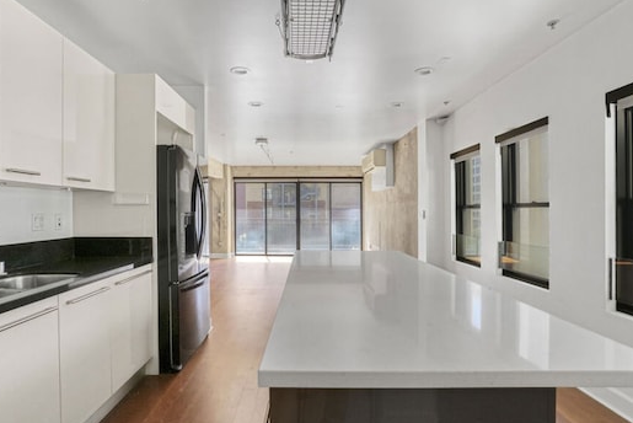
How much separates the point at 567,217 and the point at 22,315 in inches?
133

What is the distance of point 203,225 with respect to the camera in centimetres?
362

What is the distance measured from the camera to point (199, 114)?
4093mm

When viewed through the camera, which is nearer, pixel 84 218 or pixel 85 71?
pixel 85 71

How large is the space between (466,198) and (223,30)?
3839 millimetres

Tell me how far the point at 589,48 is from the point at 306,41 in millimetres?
1994

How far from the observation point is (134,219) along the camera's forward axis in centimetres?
295

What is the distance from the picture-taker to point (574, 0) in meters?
2.50

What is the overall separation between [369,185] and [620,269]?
319 inches

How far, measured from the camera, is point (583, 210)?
2.89 metres

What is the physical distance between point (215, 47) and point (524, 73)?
2635mm

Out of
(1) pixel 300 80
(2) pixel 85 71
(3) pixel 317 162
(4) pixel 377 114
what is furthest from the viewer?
(3) pixel 317 162

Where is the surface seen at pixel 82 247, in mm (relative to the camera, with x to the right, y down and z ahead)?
(-1764, 273, 2957)

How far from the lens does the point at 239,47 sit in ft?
10.0

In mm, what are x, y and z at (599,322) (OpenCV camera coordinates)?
(1847, 731, 2738)

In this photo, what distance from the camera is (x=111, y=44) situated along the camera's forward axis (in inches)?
118

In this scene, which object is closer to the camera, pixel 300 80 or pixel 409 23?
pixel 409 23

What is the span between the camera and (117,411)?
2.44 metres

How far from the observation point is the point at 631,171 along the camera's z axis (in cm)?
262

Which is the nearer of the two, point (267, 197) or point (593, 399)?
point (593, 399)

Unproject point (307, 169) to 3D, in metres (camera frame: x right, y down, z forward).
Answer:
(-0.26, -1.16, 11.15)

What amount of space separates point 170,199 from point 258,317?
2.19m

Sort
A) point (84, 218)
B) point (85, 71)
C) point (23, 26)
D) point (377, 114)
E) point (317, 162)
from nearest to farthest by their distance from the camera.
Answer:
1. point (23, 26)
2. point (85, 71)
3. point (84, 218)
4. point (377, 114)
5. point (317, 162)
